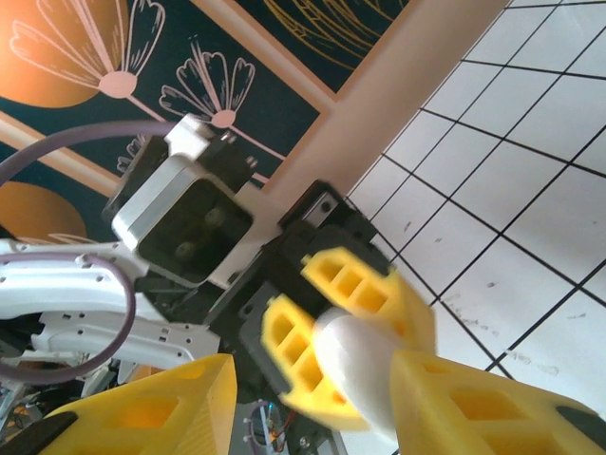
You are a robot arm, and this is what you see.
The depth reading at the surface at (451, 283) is 17.1 inches.
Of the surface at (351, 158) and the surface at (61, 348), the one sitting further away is the surface at (351, 158).
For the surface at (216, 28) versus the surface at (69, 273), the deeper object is the surface at (216, 28).
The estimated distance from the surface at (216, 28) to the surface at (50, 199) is 16.1 inches.
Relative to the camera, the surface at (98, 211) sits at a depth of 26.8 inches.
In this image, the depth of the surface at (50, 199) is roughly 25.7 inches.
